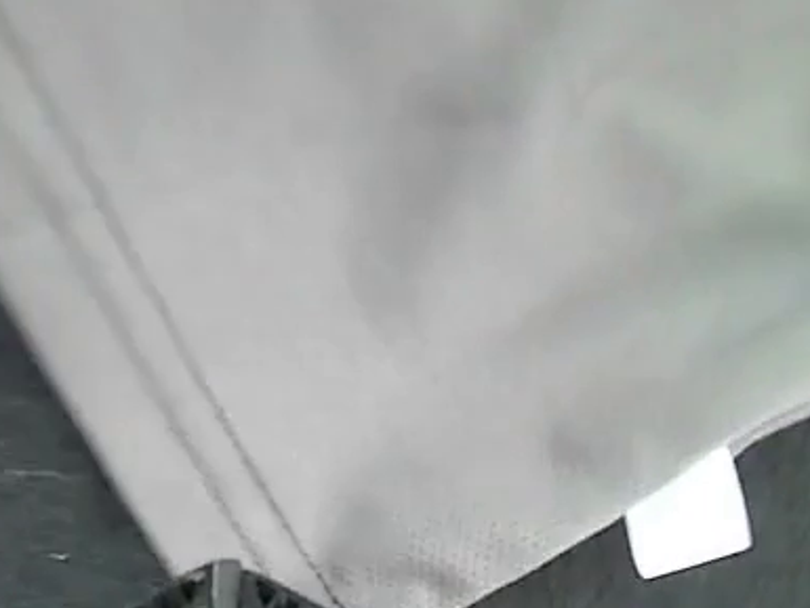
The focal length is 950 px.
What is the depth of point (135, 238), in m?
0.158
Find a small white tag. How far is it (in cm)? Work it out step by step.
Location: (689, 524)
Edges: (627, 531), (744, 496)
Apparent size = sqrt((744 - 627)^2 + (531 - 496)^2) = 122 px
True size ≈ 2.1 cm
Distance from the camera = focal length * true size / apparent size = 950 * 2.1 / 122 = 16.4 cm
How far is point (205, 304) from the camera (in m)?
0.162
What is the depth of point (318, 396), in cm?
16.7
